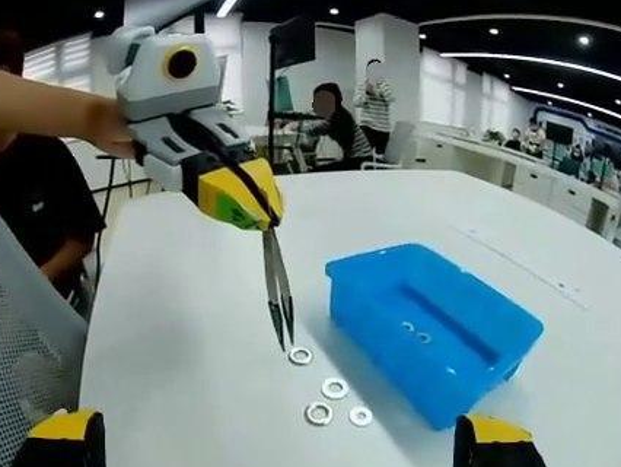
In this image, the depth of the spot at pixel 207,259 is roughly 37.7 cm.
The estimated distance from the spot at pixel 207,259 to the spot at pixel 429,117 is 540.3 cm.
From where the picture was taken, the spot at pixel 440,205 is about 66.0 cm away.
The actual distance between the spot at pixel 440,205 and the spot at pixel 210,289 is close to 54.8 cm.
